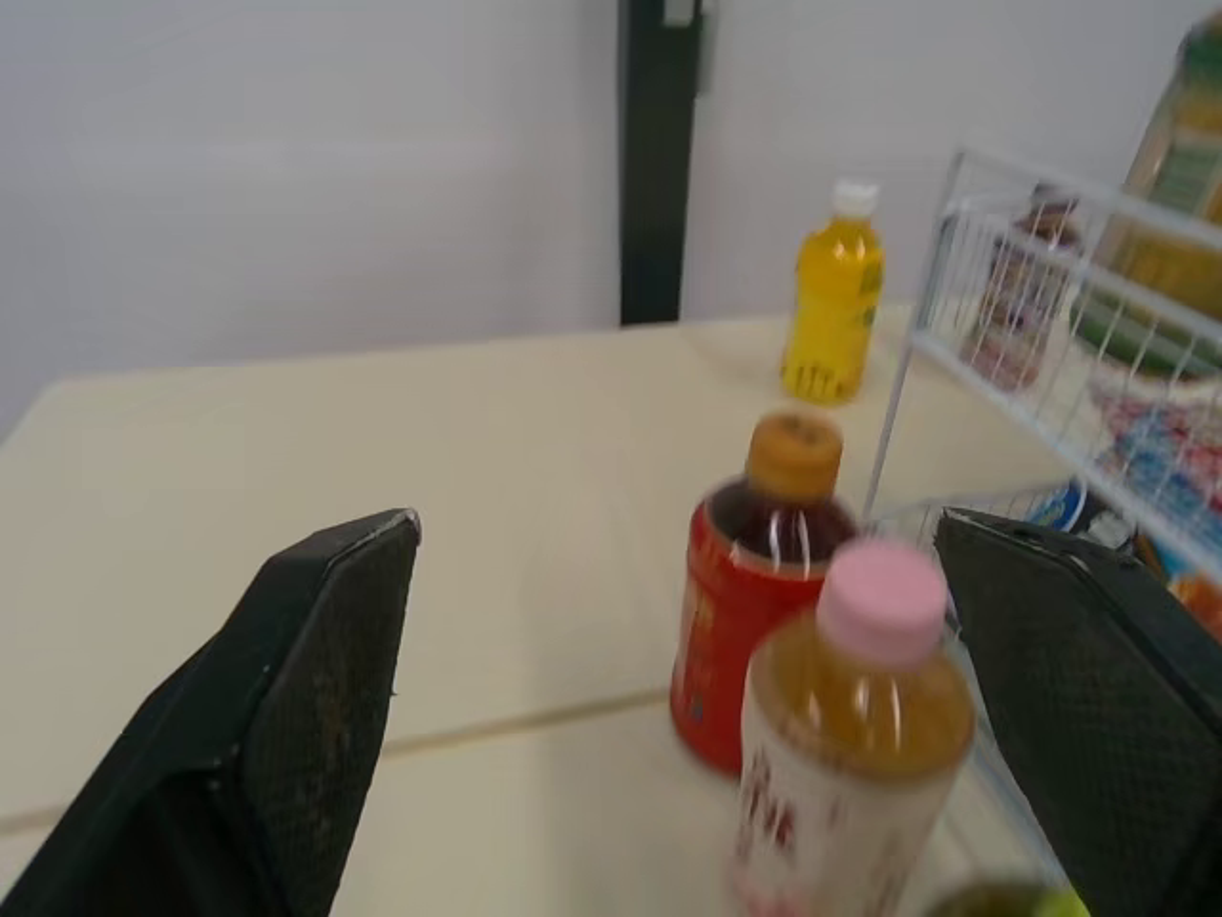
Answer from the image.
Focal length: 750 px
If this photo were flipped upside down, would the yellow bottle @ (837,272) appear below the cap @ (881,612)?
Yes.
Which one would leave more free room on a small plate if set down on it, the cap @ (881,612) or the yellow bottle @ (837,272)?
The cap.
With a gradient filter shading the lower part of the frame, which of the yellow bottle @ (837,272) or the red bottle @ (770,526) receives heavier shading?
The red bottle.
If the cap @ (881,612) rested centered on top of the yellow bottle @ (837,272), would it hide the yellow bottle @ (837,272) from a camera looking straight down?
No.
